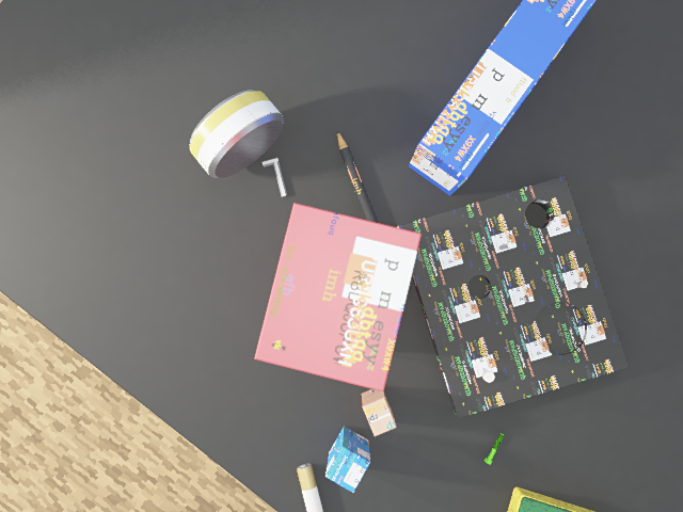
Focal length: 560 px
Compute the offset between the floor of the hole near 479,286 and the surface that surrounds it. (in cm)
1.0 cm.
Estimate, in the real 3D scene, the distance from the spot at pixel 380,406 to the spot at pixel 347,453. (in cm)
4.7 cm.
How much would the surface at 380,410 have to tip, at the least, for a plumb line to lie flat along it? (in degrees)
90 degrees.
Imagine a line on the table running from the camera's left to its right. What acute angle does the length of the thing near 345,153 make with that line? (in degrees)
69 degrees.
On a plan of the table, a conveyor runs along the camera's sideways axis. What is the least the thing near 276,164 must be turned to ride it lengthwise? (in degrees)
75 degrees.
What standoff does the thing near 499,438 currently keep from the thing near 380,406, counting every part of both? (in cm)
9.6 cm.
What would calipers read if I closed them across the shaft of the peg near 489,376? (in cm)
0.9 cm.
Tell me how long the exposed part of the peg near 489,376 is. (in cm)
0.6 cm.
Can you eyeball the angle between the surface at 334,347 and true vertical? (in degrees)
90 degrees.
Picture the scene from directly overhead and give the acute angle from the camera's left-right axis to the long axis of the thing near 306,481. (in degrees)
76 degrees.
